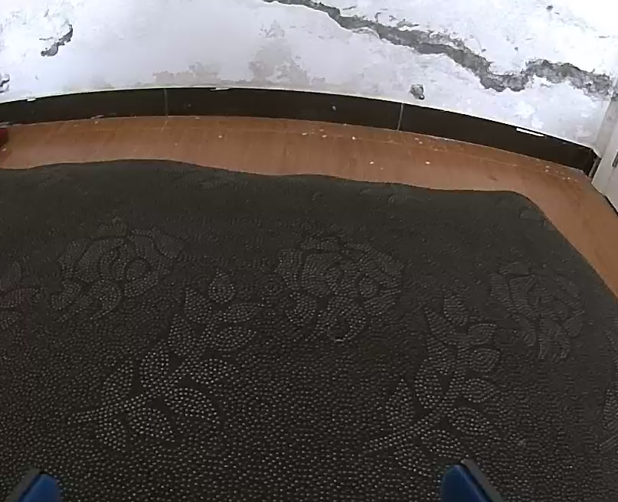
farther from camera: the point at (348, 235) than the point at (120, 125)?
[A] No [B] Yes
[A]
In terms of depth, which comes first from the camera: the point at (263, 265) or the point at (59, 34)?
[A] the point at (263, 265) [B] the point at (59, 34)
[A]
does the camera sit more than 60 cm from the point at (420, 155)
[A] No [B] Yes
[B]
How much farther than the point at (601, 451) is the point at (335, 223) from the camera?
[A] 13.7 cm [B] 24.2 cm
[A]
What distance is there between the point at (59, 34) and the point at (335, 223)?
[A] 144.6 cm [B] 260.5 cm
[A]
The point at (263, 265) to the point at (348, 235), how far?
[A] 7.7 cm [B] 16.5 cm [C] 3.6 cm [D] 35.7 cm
[A]
